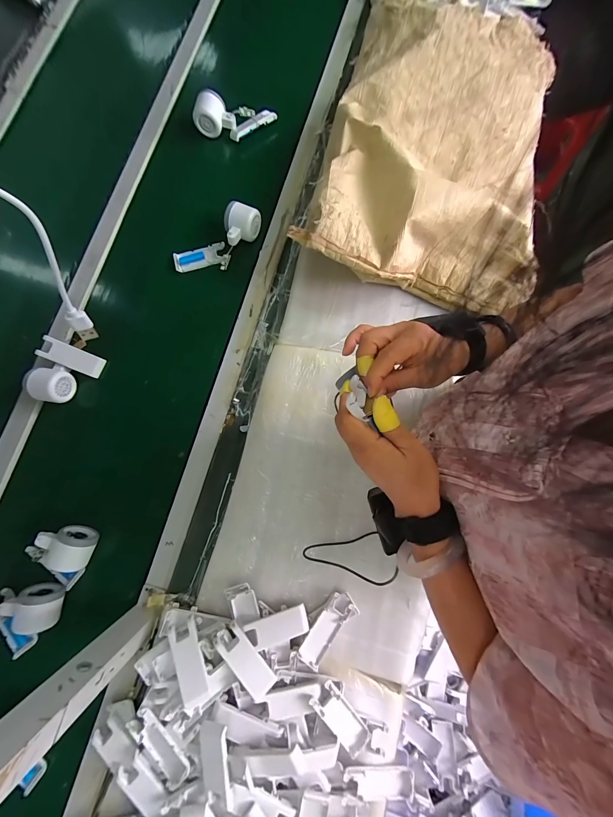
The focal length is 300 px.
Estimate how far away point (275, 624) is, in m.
0.455
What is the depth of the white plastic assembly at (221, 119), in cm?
63.3
